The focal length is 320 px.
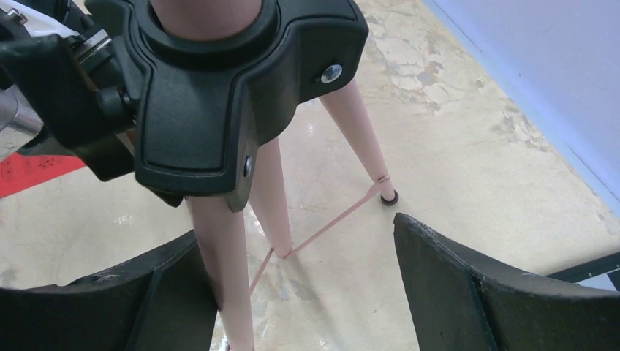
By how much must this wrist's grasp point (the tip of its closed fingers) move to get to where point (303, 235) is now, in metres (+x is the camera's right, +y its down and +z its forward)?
(-0.012, 0.036, 0.208)

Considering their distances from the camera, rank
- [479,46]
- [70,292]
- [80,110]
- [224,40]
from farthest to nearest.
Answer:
[479,46] → [80,110] → [224,40] → [70,292]

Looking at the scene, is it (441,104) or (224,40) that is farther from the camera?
(441,104)

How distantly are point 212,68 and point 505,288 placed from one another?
0.273ft

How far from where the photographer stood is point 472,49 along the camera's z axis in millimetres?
466

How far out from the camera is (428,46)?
1.522ft

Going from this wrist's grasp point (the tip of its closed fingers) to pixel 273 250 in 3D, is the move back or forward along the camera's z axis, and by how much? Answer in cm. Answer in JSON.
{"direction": "forward", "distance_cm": 19.2}

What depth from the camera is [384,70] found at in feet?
1.459

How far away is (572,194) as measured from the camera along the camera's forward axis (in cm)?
39.0

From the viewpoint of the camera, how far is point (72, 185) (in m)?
0.364

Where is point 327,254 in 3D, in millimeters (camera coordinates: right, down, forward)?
(13, 82, 350)

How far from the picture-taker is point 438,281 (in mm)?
96

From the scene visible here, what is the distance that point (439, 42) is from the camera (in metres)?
0.468

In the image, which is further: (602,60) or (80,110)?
(602,60)

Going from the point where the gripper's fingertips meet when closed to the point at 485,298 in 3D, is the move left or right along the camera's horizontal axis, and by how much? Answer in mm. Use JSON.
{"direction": "right", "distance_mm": 39}

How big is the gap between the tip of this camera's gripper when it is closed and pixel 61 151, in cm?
14.2

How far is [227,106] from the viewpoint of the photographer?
8.0cm

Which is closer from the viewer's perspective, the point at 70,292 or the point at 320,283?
the point at 70,292

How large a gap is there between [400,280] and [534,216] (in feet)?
0.610

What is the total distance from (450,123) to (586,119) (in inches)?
6.65

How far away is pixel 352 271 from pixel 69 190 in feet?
1.101

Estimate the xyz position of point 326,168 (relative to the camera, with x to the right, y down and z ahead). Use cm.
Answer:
(1.3, -1.4, 38.7)

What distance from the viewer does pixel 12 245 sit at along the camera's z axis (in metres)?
0.338

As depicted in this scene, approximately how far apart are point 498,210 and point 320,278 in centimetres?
22.7

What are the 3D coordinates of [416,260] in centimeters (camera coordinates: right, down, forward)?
(3.7, 2.9, 11.5)

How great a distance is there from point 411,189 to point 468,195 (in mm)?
69

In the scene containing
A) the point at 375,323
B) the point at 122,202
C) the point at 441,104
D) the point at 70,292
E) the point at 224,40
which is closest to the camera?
the point at 70,292
